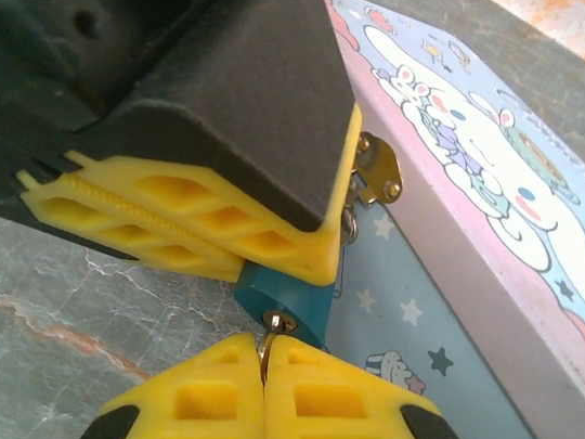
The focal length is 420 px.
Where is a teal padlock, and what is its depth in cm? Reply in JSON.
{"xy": [289, 304], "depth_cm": 9.1}
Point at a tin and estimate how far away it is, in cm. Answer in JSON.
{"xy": [479, 214], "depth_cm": 11.2}
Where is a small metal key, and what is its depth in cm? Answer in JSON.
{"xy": [271, 331], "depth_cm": 9.3}
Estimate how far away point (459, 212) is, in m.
0.108
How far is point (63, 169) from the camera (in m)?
0.058
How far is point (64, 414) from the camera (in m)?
0.145
